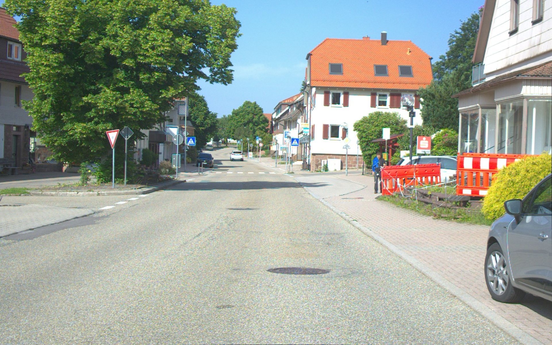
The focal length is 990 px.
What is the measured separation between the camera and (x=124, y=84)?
132ft

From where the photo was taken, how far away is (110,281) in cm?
1184

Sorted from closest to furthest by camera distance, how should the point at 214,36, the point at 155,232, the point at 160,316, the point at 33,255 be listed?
1. the point at 160,316
2. the point at 33,255
3. the point at 155,232
4. the point at 214,36

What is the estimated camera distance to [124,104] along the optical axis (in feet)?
129

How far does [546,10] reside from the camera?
88.6 ft

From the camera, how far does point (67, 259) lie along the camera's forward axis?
562 inches

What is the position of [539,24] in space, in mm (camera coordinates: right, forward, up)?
(7363, 27363, 4003)

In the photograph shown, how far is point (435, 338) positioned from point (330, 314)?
4.60ft

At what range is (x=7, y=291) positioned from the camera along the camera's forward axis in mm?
10946

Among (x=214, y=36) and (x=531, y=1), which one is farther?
(x=214, y=36)

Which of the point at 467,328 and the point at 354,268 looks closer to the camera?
the point at 467,328

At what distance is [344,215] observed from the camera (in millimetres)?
25306

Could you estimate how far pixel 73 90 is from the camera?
1646 inches

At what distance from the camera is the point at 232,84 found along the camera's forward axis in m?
44.1

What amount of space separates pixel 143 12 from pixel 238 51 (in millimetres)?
4485

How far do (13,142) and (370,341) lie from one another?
169 ft

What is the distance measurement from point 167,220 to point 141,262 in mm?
9267

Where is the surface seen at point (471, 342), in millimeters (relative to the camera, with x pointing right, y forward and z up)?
(1646, 8193, -1436)

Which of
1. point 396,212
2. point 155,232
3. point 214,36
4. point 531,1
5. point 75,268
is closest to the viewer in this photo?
point 75,268

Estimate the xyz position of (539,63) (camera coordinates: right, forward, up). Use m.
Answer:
(7.36, 27.36, 2.90)

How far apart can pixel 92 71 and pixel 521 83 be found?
848 inches

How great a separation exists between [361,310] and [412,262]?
4.49m
